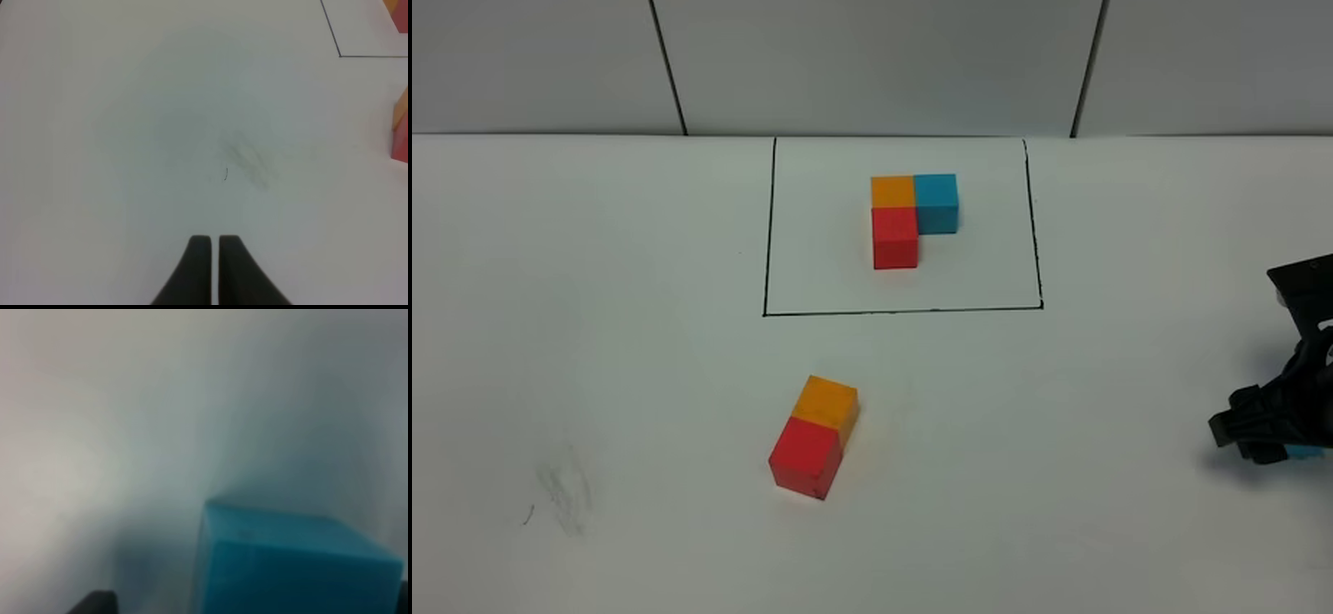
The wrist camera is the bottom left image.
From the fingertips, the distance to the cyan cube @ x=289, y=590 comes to 31 millimeters.
